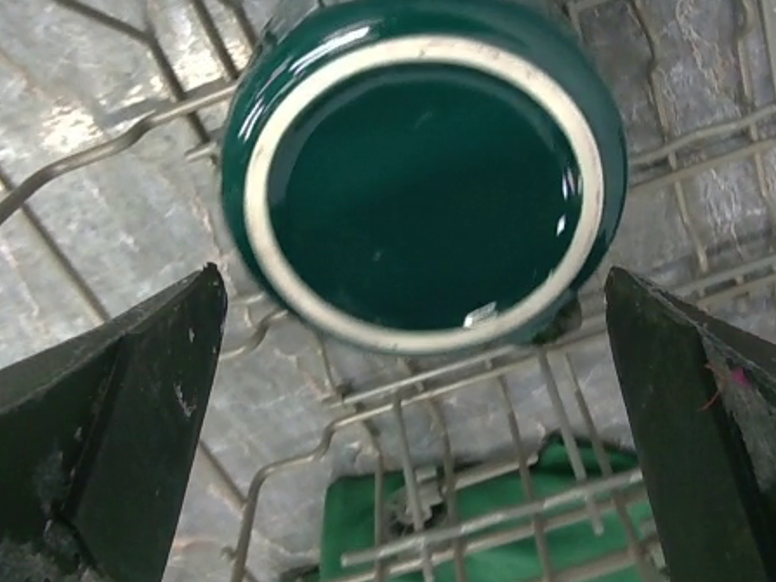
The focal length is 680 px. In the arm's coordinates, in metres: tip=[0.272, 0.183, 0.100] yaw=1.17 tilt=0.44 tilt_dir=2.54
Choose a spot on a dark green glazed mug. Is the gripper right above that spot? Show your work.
Dark green glazed mug: pixel (426, 200)
Going straight down, the gripper lands at: (413, 287)
Gap right in the picture ≈ 0.002 m
Gap up in the picture ≈ 0.024 m
Picture right, in the arm's axes = (cos(yaw), sin(yaw)) = (cos(1.17), sin(1.17)) = (0.390, 0.921)
Picture up, in the arm's axes = (-sin(yaw), cos(yaw)) = (-0.921, 0.390)
Move = gap right · picture right + gap up · picture up = 0.002 · (0.390, 0.921) + 0.024 · (-0.921, 0.390) = (-0.021, 0.011) m
Goal = tip + move = (0.272, 0.183) + (-0.021, 0.011) = (0.251, 0.194) m
Length of the move = √((-0.021)² + 0.011²) = 0.024 m
Lined up (within 0.02 m)? 0.024 ≥ 0.02, so no
